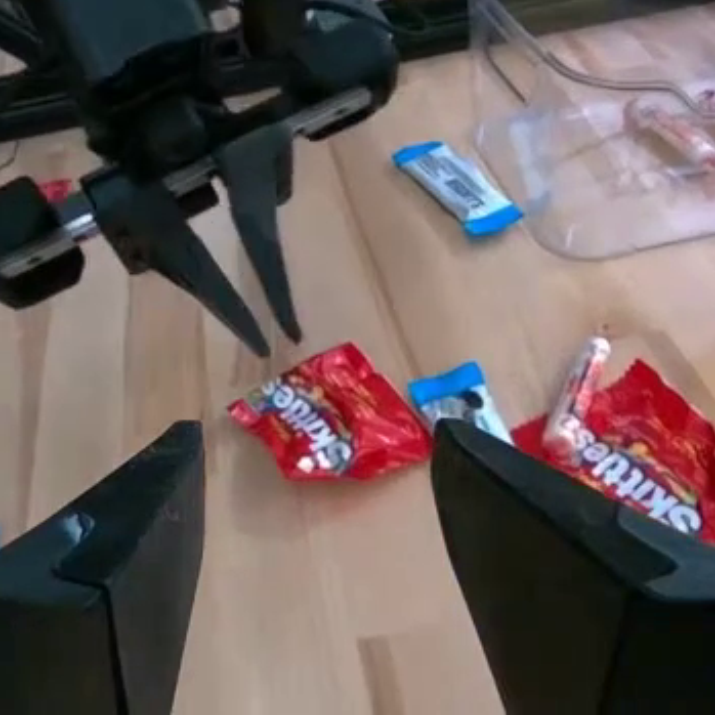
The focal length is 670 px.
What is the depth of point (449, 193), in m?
0.388
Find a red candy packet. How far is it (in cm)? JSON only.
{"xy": [328, 416], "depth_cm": 29.3}
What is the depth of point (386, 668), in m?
0.235
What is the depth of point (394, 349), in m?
0.329
